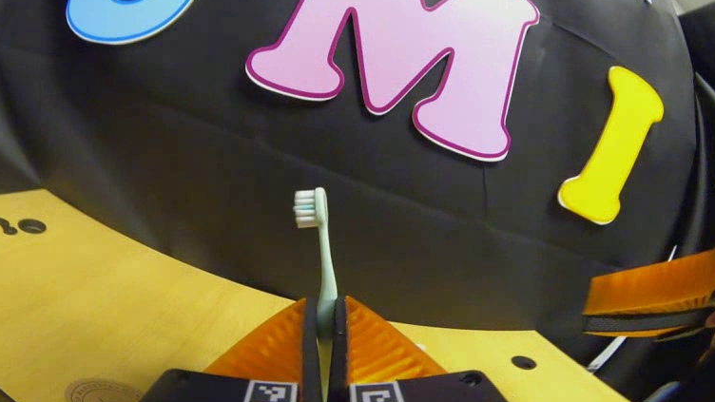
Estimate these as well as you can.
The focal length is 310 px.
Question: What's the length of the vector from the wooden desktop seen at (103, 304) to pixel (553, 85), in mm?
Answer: around 681 mm

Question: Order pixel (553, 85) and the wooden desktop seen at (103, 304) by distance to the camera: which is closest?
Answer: the wooden desktop seen at (103, 304)

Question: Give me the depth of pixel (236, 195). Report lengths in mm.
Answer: around 383 mm

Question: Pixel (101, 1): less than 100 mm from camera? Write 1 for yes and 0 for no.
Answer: 0

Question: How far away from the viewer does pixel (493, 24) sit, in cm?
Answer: around 31.4 cm

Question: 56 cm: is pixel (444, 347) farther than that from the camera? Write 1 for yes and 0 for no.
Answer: 0

